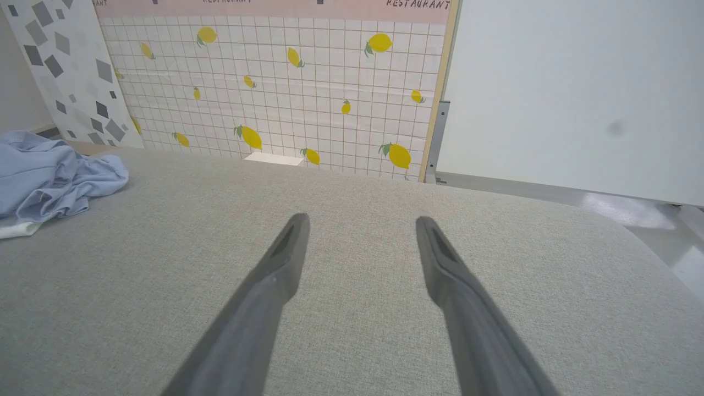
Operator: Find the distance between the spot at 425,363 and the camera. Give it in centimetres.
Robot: Maybe 22.6cm.
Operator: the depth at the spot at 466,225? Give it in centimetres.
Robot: Close to 38.5cm.
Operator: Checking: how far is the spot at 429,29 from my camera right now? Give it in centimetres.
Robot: Looks like 77.7cm.
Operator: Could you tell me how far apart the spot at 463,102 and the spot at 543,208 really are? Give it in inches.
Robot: About 26.9in, straight-line.
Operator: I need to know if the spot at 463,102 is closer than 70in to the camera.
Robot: yep
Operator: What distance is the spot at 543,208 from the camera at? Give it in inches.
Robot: The spot at 543,208 sits about 17.8in away.
